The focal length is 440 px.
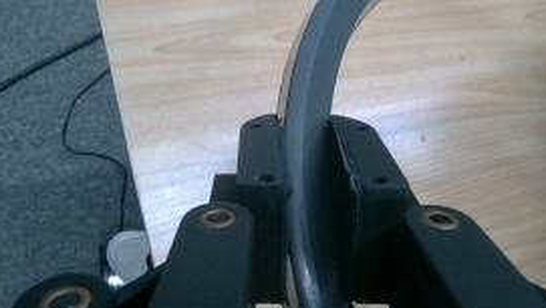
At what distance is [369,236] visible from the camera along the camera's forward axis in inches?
3.21

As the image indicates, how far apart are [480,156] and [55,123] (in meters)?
0.799

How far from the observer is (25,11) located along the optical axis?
92.1 cm

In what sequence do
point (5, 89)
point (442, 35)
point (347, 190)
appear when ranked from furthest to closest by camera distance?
1. point (5, 89)
2. point (442, 35)
3. point (347, 190)

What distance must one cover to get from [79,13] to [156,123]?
83.7cm

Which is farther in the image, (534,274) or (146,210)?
(534,274)

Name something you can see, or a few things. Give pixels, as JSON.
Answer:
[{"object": "ring", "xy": [315, 121]}]

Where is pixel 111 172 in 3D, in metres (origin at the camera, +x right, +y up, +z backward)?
(-0.312, -0.035, -0.847)

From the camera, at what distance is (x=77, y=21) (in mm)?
941

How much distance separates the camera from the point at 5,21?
90.3cm

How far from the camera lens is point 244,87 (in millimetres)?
268

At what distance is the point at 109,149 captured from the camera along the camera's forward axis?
2.828 feet

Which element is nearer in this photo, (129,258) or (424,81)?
(424,81)

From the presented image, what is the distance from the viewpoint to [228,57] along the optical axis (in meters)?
0.273

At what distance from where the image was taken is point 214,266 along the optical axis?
65 millimetres

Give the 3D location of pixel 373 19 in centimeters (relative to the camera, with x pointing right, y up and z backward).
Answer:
(7.2, 9.6, -31.2)

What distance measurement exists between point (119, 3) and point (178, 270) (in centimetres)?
24.5

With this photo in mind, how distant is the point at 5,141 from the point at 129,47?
70.2 centimetres
